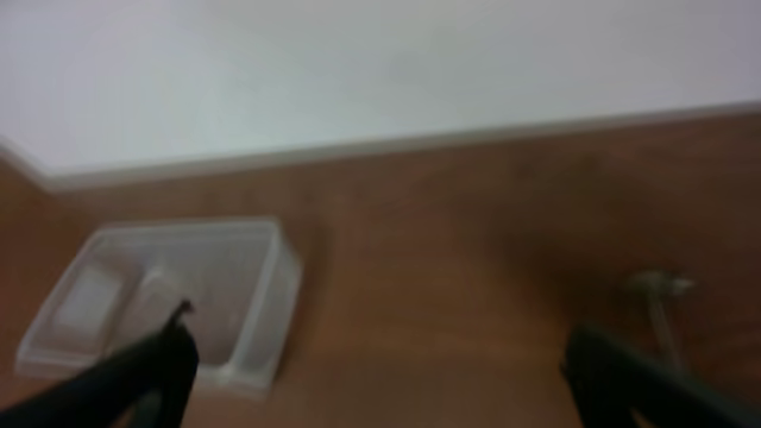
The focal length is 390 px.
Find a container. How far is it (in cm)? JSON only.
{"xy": [222, 265], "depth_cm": 57.2}
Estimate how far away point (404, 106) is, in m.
0.575
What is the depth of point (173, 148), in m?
0.742
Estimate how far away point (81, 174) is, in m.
0.868
